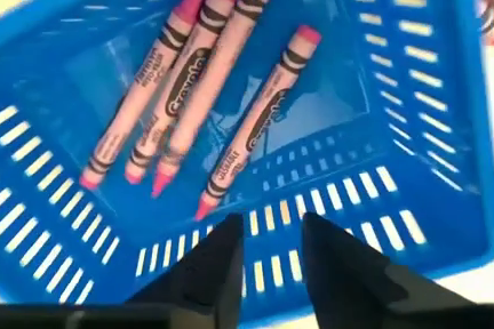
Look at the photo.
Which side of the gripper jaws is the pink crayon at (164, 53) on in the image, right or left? left
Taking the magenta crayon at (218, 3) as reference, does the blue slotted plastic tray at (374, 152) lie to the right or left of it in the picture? right
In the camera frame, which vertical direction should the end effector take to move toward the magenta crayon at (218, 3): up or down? up
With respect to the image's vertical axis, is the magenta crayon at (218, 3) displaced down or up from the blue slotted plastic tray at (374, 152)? up
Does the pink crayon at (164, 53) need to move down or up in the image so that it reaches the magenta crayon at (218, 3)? up
